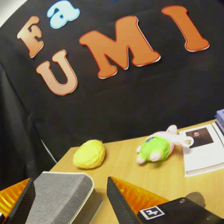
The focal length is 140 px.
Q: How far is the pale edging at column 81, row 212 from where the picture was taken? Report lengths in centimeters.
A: The pale edging at column 81, row 212 lies at roughly 28.0 centimetres from the camera.
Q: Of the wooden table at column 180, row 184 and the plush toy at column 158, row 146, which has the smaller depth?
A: Comparing how far the wooden table at column 180, row 184 and the plush toy at column 158, row 146 are from the camera, the nearer is the wooden table.
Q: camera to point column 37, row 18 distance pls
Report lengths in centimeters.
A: The camera is separated from point column 37, row 18 by 72.8 centimetres.
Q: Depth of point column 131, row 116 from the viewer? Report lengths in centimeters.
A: The distance between the lens and point column 131, row 116 is 82.3 centimetres.
